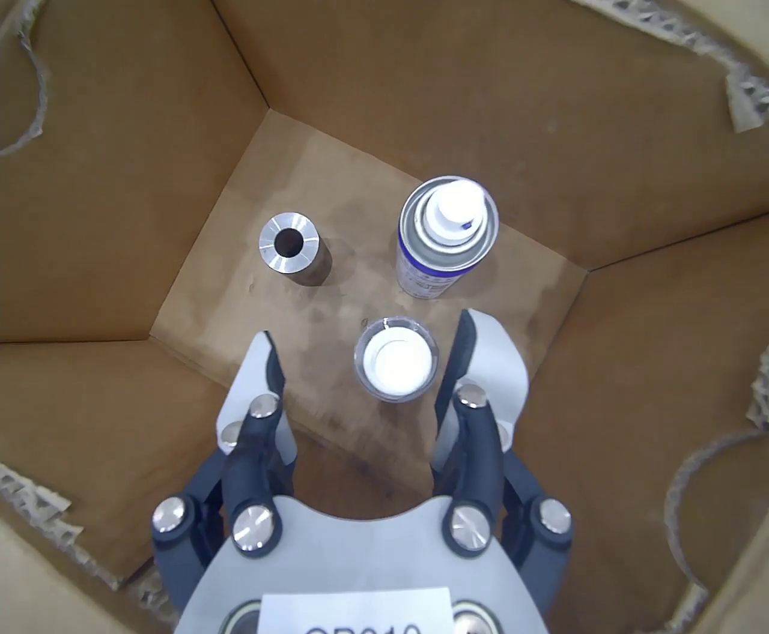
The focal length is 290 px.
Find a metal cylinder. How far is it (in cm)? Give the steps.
Pixel: (292, 248)
Edge pixels: (282, 274), (311, 222)
Size in pixels = sqrt((311 - 282)^2 + (274 - 222)^2) = 60 px
True size ≈ 3.7 cm
Depth = focal length * true size / size in pixels = 290 * 3.7 / 60 = 17.9 cm
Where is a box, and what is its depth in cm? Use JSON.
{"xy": [422, 89], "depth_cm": 14.4}
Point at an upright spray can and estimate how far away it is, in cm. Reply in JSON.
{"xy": [448, 236], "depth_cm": 11.6}
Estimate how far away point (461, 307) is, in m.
0.23
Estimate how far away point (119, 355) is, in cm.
20.2
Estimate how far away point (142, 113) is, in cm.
15.3
